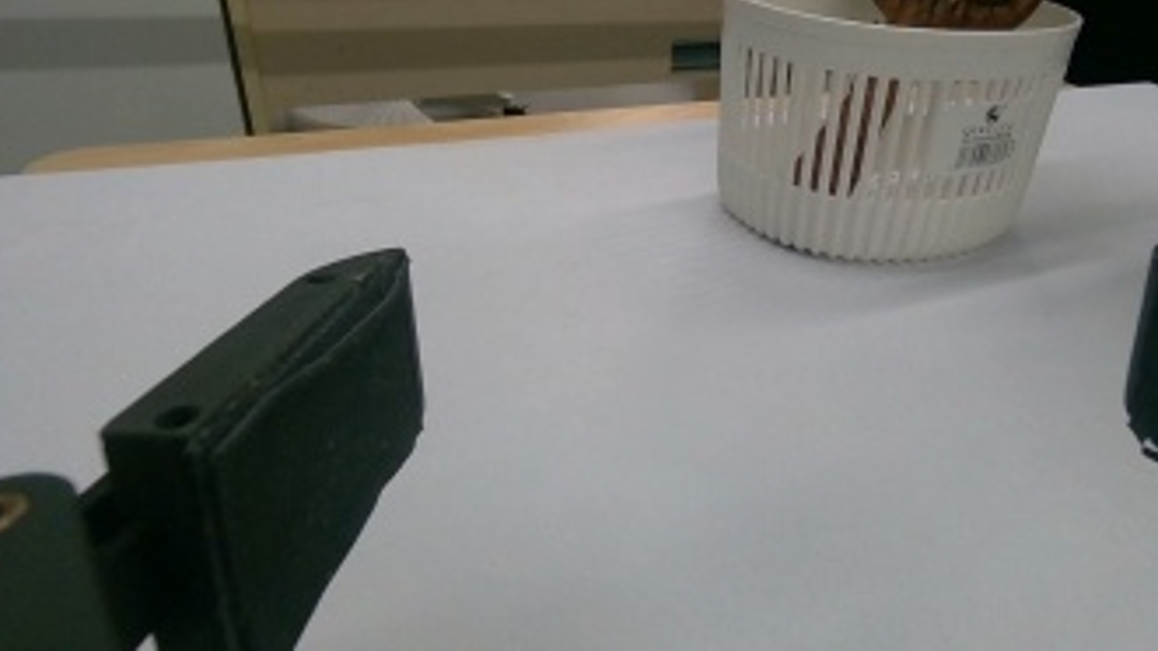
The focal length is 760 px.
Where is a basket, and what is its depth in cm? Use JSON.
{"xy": [883, 117], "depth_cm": 29.4}
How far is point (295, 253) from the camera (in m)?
0.303
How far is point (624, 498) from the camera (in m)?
0.200
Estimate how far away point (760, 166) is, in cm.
32.6
